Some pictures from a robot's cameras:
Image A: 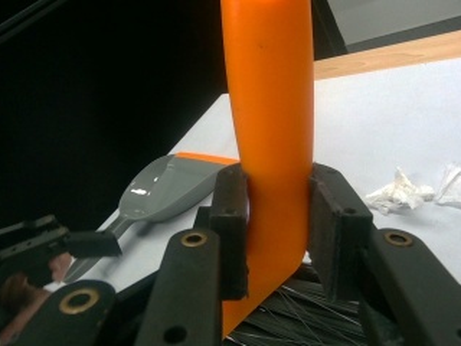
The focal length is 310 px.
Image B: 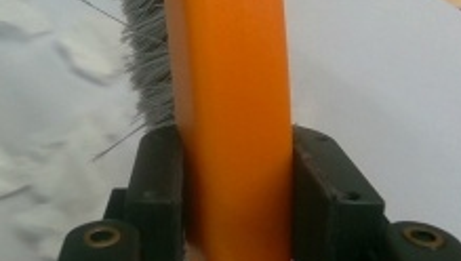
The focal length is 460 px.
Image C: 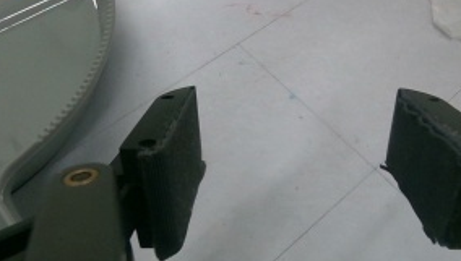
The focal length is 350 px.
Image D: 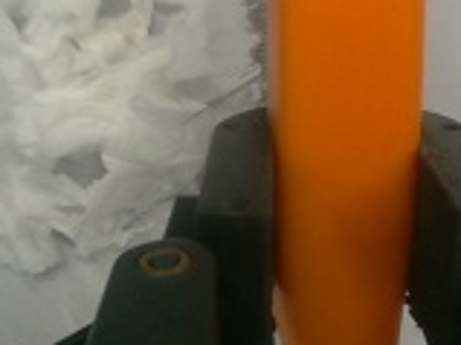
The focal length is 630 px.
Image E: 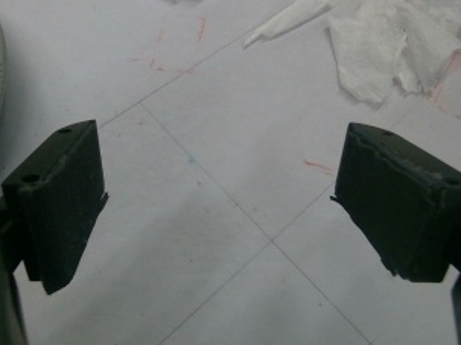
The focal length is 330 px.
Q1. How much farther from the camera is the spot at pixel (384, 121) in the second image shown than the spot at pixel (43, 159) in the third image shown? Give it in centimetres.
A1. 13.5cm.

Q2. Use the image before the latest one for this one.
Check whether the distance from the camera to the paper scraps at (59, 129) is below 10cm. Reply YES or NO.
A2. NO.

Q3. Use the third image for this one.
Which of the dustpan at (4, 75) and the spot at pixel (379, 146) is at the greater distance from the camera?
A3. The dustpan at (4, 75).

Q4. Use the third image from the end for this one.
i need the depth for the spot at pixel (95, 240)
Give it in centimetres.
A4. 6.3cm.

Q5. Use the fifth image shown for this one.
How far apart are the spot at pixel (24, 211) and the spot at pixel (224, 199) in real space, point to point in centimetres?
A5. 8.7cm.

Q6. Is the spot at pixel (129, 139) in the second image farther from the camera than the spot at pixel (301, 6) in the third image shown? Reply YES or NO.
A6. YES.

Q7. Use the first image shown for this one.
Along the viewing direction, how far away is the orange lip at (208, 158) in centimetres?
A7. 48.3cm.

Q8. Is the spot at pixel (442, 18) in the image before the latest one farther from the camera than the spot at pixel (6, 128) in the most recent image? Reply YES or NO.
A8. YES.

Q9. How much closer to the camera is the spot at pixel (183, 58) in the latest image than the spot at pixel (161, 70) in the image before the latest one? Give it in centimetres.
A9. 3.1cm.

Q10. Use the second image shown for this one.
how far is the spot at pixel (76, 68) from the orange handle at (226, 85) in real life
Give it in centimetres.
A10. 20.9cm.

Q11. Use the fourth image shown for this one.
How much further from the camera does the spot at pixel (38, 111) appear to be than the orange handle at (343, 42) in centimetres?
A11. 13.0cm.

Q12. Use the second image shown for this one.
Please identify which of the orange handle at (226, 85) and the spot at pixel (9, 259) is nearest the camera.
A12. The orange handle at (226, 85).

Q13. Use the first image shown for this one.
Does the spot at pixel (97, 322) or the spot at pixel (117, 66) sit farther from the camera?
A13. The spot at pixel (117, 66).

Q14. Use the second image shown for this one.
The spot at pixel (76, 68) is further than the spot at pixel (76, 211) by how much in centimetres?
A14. 5.2cm.

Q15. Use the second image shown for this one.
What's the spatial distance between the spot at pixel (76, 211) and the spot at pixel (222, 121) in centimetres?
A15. 15.8cm.

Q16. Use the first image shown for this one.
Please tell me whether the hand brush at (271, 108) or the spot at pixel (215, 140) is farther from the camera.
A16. The spot at pixel (215, 140).

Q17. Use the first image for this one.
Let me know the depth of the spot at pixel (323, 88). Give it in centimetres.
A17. 43.7cm.

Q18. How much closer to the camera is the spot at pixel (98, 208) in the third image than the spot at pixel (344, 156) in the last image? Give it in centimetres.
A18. 3.4cm.

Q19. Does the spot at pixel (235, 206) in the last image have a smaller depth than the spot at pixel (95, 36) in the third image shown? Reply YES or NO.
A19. YES.

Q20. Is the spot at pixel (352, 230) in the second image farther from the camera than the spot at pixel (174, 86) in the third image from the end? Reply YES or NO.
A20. NO.

